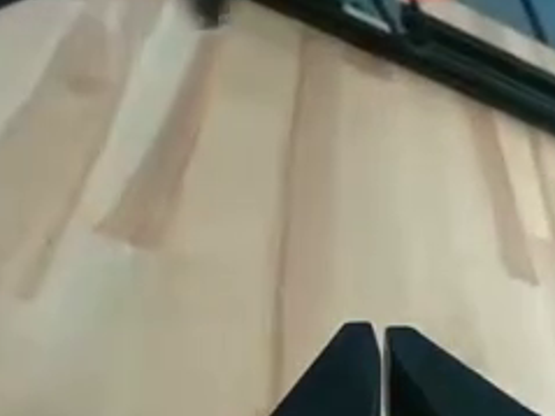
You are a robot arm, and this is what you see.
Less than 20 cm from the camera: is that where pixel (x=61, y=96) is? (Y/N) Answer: N
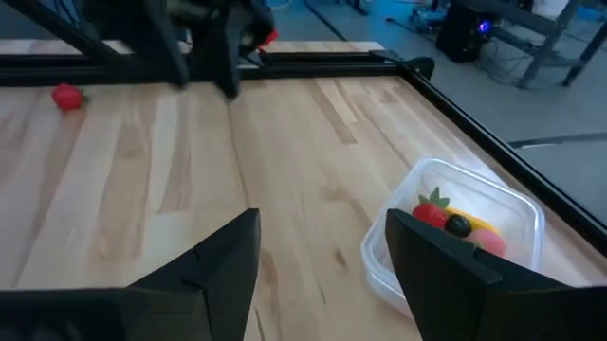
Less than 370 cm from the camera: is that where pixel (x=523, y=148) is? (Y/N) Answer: Y
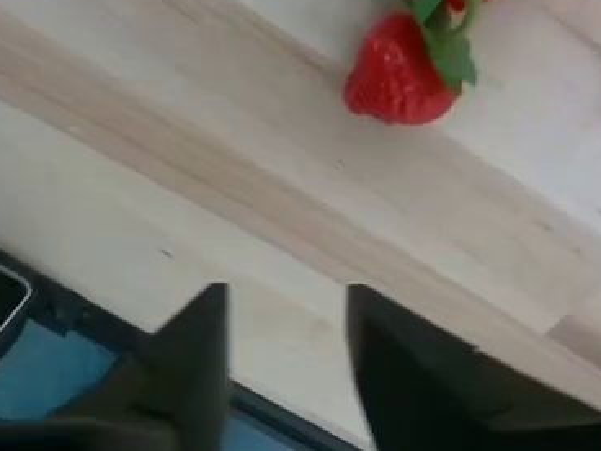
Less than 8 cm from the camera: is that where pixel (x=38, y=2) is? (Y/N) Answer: N
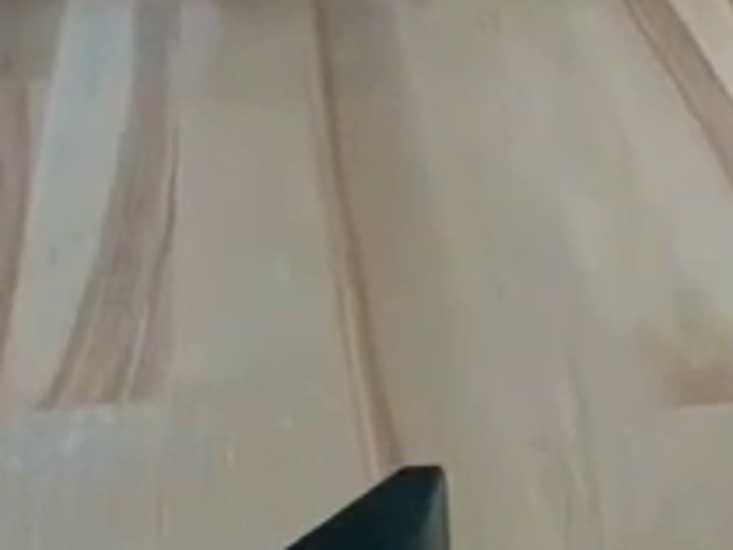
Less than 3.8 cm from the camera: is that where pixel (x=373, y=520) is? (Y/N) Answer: N
